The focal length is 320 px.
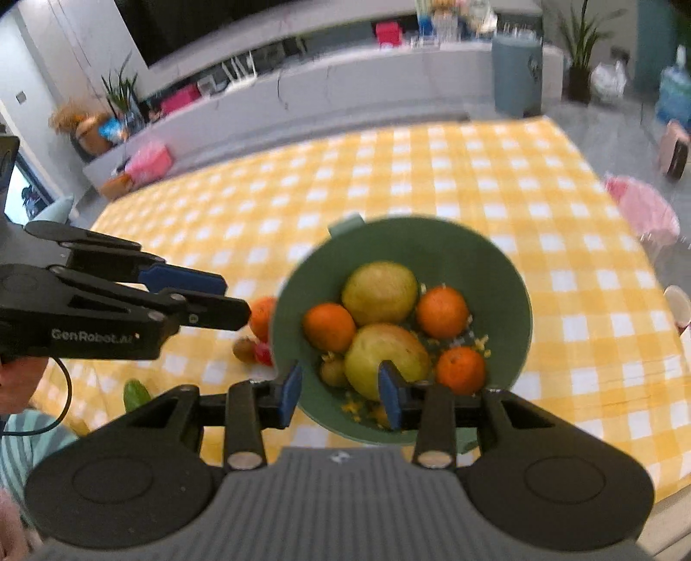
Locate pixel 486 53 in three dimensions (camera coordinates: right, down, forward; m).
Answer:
(0.720, -1.181, 1.156)

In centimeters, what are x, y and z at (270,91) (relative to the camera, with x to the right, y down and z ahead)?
(-38.6, -110.0, 150.3)

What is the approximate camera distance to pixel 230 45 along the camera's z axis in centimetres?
147.0

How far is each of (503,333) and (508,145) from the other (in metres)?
0.371

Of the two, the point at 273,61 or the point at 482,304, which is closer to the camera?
the point at 482,304

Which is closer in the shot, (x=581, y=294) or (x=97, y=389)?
(x=581, y=294)

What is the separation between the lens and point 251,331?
12.77 inches

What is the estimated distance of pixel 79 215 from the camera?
2169 millimetres

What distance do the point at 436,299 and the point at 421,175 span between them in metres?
0.244

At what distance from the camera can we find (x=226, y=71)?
5.170ft

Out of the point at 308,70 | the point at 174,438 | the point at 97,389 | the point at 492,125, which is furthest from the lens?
the point at 308,70

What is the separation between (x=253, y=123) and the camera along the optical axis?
1673 millimetres

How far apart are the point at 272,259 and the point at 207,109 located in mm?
1737

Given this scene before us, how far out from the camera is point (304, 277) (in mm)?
283

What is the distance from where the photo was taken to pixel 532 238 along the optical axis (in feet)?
1.068

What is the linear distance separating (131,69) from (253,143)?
123.3 centimetres

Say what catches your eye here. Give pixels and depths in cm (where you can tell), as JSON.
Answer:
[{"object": "green bowl", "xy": [496, 268], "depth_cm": 23.8}, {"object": "green fruit", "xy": [135, 395], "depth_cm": 30.2}, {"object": "pink stool", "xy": [643, 211]}, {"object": "white cup", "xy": [677, 302]}, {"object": "brown fruit", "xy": [244, 348], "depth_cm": 31.8}]

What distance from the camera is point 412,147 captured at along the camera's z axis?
0.488 m
